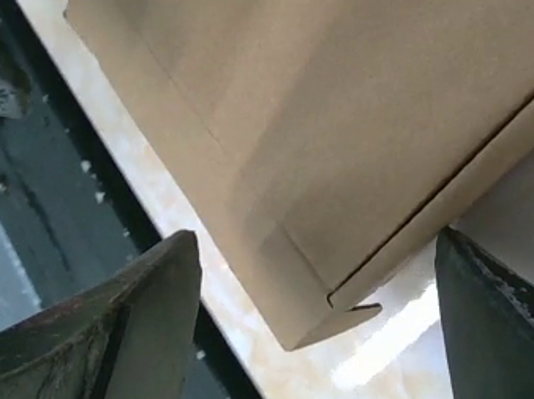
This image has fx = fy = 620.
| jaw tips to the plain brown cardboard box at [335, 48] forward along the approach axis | 0.020 meters. |
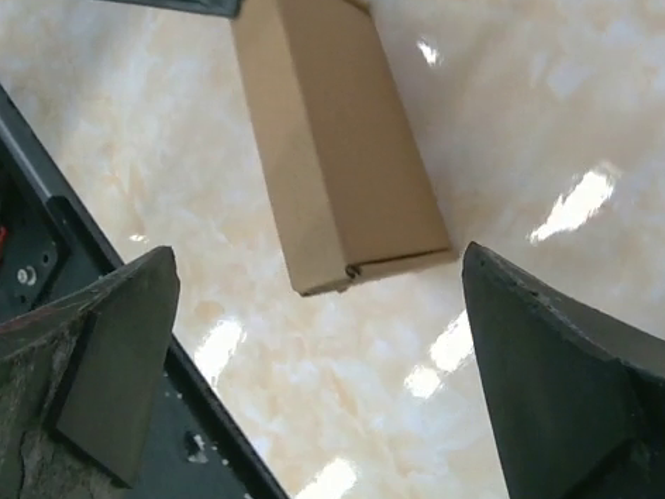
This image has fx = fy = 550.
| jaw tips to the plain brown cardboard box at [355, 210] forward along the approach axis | 0.038 meters. |
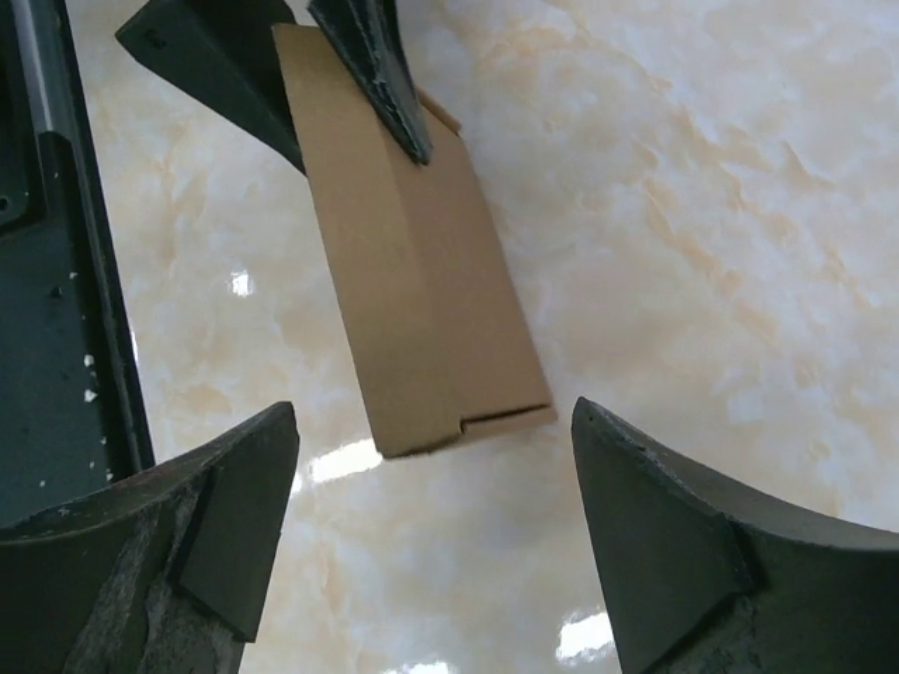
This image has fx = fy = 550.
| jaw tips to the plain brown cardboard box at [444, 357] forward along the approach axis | 0.010 meters. |
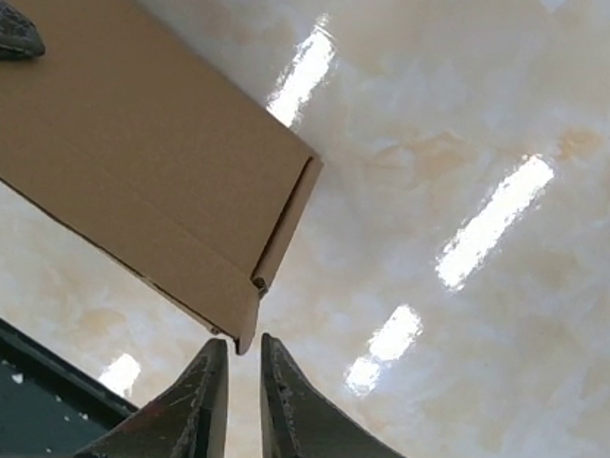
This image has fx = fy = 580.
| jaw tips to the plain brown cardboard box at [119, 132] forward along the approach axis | 0.054 meters. |
